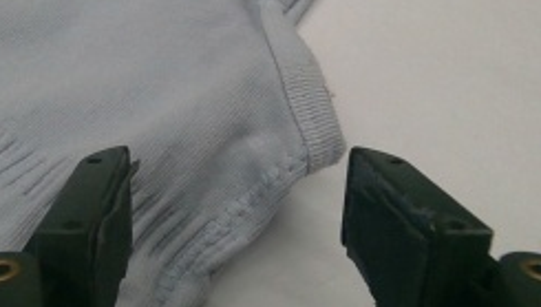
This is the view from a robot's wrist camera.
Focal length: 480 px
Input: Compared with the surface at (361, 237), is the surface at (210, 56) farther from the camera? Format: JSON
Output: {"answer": true}
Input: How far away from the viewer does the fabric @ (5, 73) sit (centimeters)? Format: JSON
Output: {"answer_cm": 16.6}
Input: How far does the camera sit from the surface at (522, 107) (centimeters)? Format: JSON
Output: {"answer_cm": 21.1}
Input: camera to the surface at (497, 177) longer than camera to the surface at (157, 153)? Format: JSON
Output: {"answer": true}
